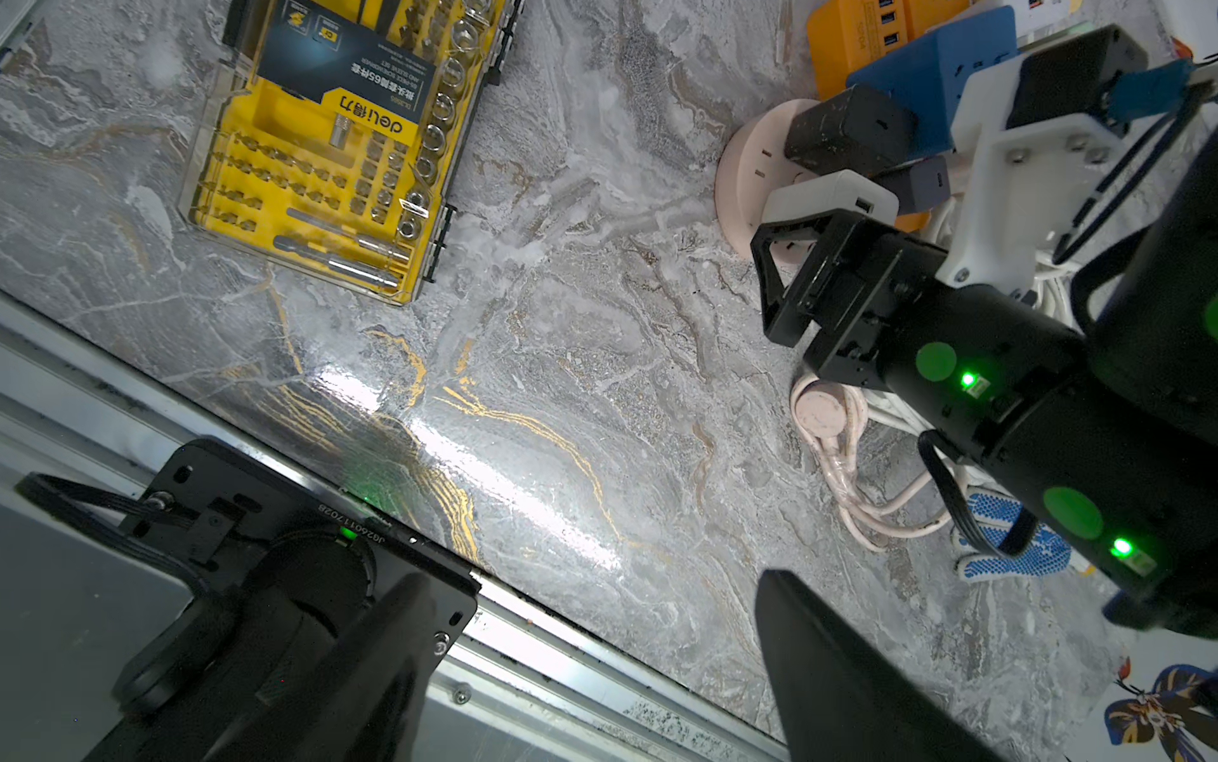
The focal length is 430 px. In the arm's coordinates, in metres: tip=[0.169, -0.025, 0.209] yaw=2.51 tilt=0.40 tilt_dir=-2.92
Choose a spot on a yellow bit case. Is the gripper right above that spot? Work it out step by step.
Yellow bit case: pixel (330, 145)
Going straight down, the gripper lands at: (518, 388)
Gap right in the picture ≈ -0.091 m
Gap up in the picture ≈ 0.130 m
Picture right, in the arm's axes = (cos(yaw), sin(yaw)) = (cos(2.51), sin(2.51)) = (-0.807, 0.590)
Picture up, in the arm's axes = (-sin(yaw), cos(yaw)) = (-0.590, -0.807)
Move = gap right · picture right + gap up · picture up = -0.091 · (-0.807, 0.590) + 0.130 · (-0.590, -0.807) = (-0.003, -0.159) m
Target = tip + move = (0.169, -0.025) + (-0.003, -0.159) = (0.166, -0.184) m
Distance to move = √((-0.003)² + (-0.159)²) = 0.159 m
Lined up (within 0.02 m)? 0.159 ≥ 0.02, so no
